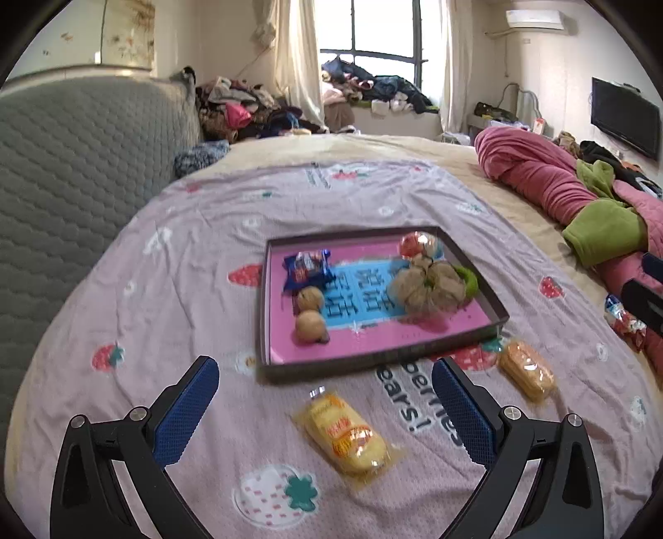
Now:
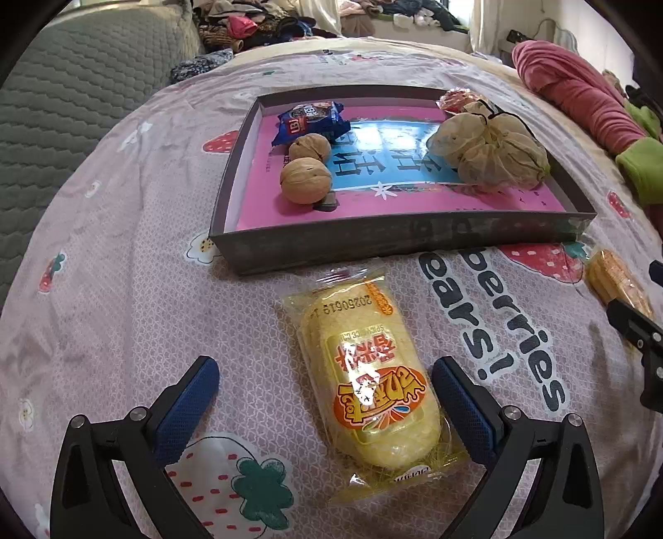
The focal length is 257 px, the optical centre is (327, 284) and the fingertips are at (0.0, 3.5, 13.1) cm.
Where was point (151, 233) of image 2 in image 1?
[206, 349]
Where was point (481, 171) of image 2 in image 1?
[420, 308]
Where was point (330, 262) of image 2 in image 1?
[326, 376]
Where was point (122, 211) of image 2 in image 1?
[170, 322]
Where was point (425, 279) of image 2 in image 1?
[380, 382]
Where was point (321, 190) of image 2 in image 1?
[320, 333]
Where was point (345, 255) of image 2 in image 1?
[335, 371]
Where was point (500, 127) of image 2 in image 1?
[436, 271]
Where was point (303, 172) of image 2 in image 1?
[310, 324]
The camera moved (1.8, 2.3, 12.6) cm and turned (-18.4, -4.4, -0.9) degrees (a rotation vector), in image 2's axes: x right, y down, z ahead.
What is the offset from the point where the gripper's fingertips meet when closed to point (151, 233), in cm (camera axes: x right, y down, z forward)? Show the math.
In image 1: (206, 349)
Lens distortion: too large to triangulate
Estimated depth ≈ 16.7 cm
Right of the camera ≈ -14.1 cm
Down from the camera ≈ -4.1 cm
Offset = (right, down, depth) − fingertips = (-14.1, -4.1, 16.7) − (0.0, 3.5, 13.1) = (-14.1, -7.6, 3.6) cm
Between the fingers? no
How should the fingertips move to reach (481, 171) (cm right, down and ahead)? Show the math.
In image 1: (420, 308)
Lens distortion: too large to triangulate
Estimated depth ≈ 15.2 cm
Right of the camera ≈ 11.5 cm
Down from the camera ≈ -8.4 cm
Offset = (right, down, depth) − fingertips = (11.5, -8.4, 15.2) − (0.0, 3.5, 13.1) = (11.5, -11.9, 2.1) cm
Between the fingers? no
